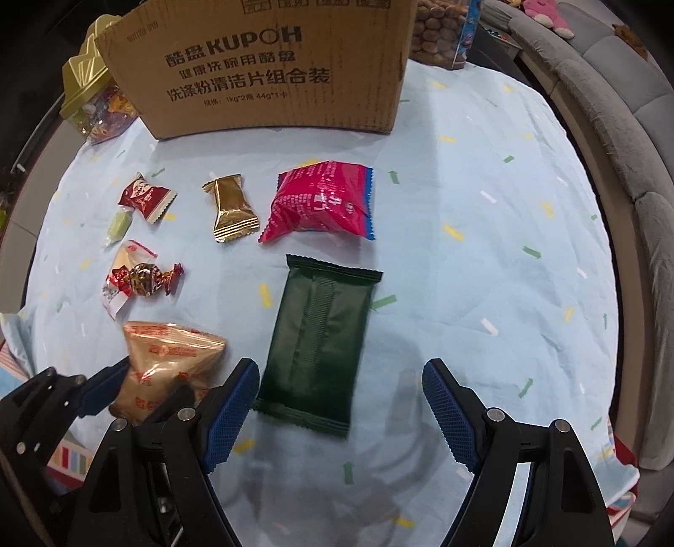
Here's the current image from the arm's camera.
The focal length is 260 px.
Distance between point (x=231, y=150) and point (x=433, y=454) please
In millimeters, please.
roughly 261 millimeters
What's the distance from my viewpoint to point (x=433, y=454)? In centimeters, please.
It's about 12.2 centimeters away.
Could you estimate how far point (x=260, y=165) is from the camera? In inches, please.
Maybe 6.8 inches.
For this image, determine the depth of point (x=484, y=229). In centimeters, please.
Somewhere near 15.6 centimeters.
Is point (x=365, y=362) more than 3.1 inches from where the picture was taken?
Yes
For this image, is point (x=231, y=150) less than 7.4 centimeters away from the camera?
No
